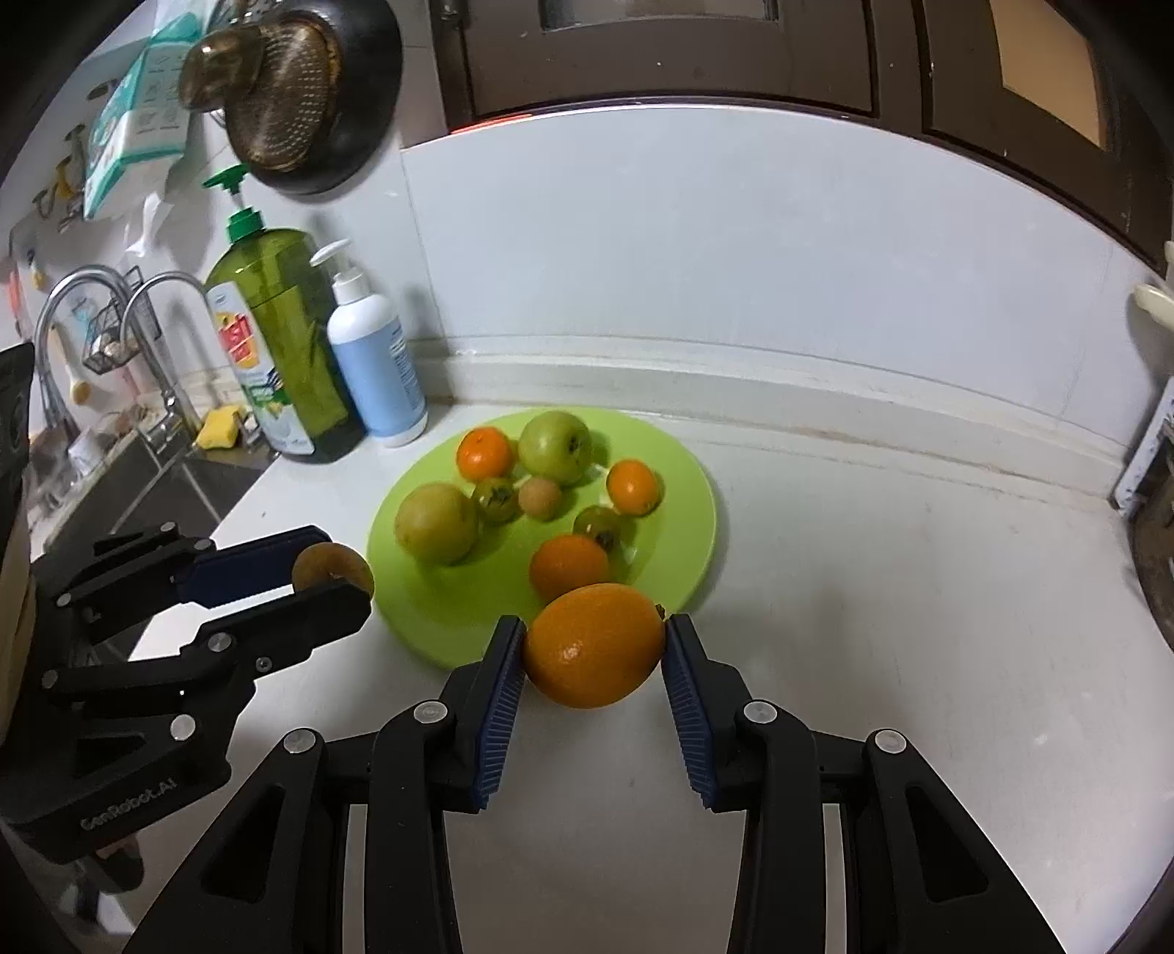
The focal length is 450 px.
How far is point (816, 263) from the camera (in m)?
0.254
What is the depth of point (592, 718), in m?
0.199
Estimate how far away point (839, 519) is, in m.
0.270
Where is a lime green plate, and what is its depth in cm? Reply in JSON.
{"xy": [690, 529], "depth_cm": 25.5}
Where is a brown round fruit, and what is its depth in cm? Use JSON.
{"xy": [332, 567], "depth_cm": 12.1}
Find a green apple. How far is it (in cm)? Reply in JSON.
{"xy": [555, 446], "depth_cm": 28.0}
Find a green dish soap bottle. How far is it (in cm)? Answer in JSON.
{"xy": [287, 360], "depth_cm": 29.6}
